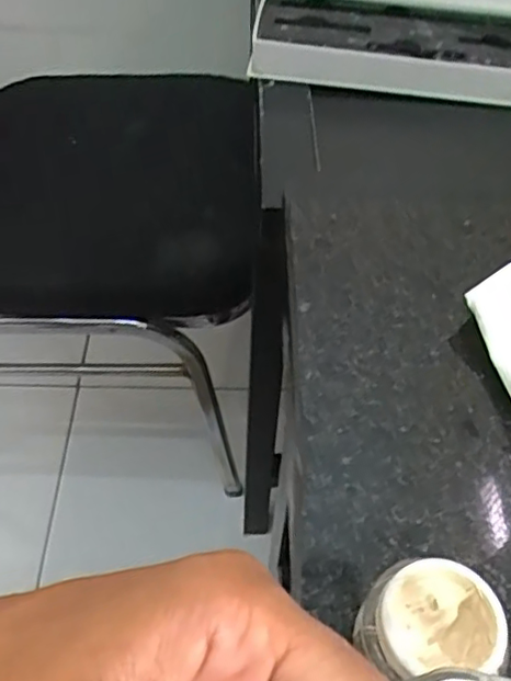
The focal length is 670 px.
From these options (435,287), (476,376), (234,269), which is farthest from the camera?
(234,269)

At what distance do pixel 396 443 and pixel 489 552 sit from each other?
39 mm

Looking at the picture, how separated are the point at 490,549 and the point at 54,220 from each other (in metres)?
1.01

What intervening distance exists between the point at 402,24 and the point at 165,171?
1.846 feet

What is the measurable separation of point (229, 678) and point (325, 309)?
0.13m

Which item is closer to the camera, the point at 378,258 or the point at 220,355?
the point at 378,258

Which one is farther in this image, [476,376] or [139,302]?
[139,302]

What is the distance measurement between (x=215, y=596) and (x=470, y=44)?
43.2 centimetres

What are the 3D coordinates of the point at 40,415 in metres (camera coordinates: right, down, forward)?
(-0.375, 0.130, 1.172)

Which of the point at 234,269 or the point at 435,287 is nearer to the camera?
the point at 435,287

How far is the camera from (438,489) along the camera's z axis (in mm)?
191

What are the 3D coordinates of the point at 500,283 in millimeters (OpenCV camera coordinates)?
(80, -19, 217)

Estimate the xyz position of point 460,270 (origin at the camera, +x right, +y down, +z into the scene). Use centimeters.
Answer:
(7.6, -2.6, 24.7)

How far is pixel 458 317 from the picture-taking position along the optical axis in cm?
23.0

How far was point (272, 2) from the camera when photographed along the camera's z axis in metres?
0.49

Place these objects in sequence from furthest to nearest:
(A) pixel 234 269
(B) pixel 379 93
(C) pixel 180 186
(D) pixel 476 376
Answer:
(C) pixel 180 186 > (A) pixel 234 269 > (B) pixel 379 93 > (D) pixel 476 376

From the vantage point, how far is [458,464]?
0.20 metres

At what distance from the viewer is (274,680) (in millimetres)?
137

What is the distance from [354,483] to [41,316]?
573 mm

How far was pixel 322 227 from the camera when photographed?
0.26m

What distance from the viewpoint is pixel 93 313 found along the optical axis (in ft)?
2.29

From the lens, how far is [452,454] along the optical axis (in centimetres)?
19.8

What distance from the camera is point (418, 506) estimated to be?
0.19 meters
